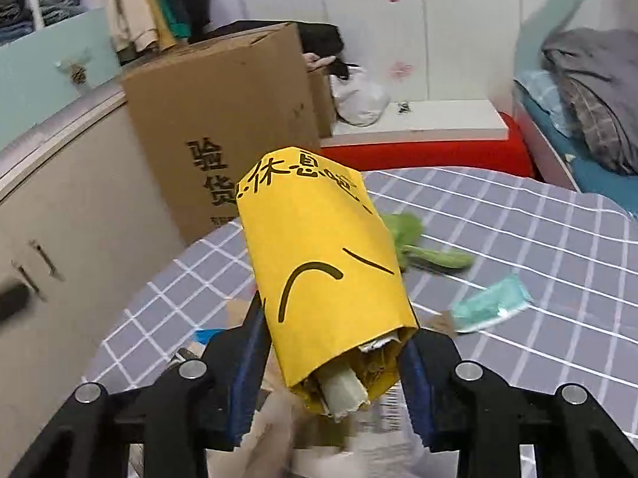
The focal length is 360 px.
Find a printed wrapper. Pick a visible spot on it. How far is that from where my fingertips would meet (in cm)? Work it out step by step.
Where the fingertips would meet: at (334, 310), depth ≈ 12.9 cm
Printed wrapper: at (328, 278), depth ≈ 9.2 cm
Forward = object depth - fingertip depth = 9.2 - 12.9 = -3.7 cm
Right of the fingertips ≈ -0.2 cm
Down from the fingertips ≈ -1.9 cm
Straight-line distance = sqrt(forward^2 + right^2 + down^2) = sqrt((-3.7)^2 + (-0.2)^2 + (-1.9)^2) = 4.2 cm
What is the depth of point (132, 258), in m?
0.95
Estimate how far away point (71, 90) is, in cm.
78.2
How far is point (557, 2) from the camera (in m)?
1.06
